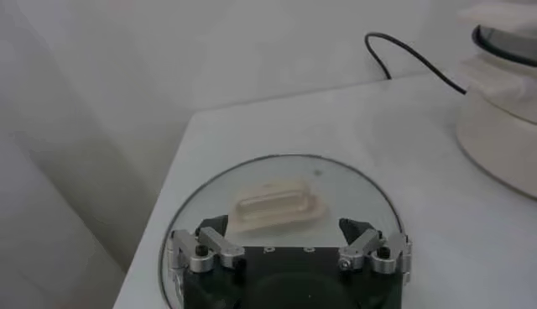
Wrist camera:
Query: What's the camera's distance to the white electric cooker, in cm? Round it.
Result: 31 cm
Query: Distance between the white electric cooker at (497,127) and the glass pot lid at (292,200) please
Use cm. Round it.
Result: 25 cm
